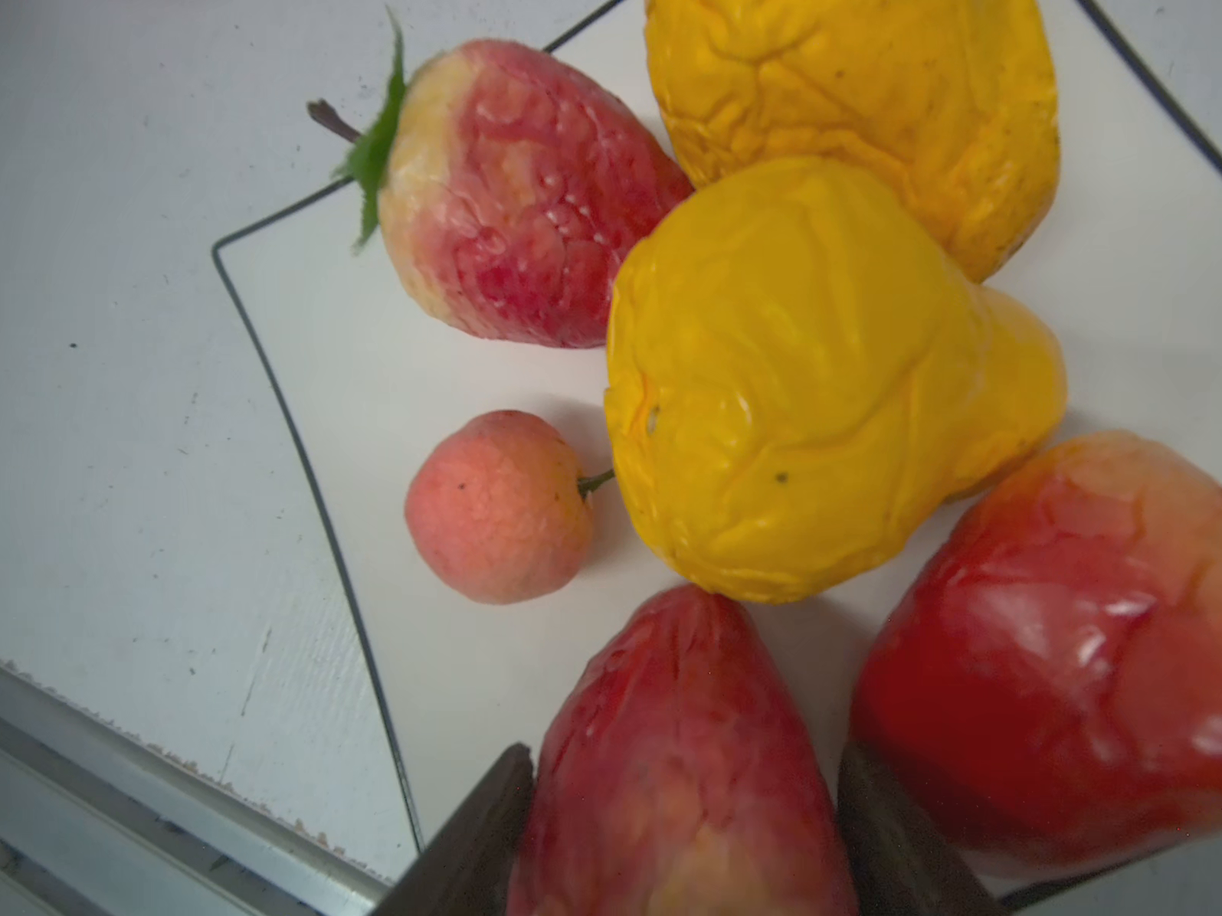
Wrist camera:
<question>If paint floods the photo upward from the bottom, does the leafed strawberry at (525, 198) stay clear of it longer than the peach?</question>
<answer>Yes</answer>
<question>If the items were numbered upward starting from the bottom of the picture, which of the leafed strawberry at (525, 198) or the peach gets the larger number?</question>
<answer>The leafed strawberry</answer>
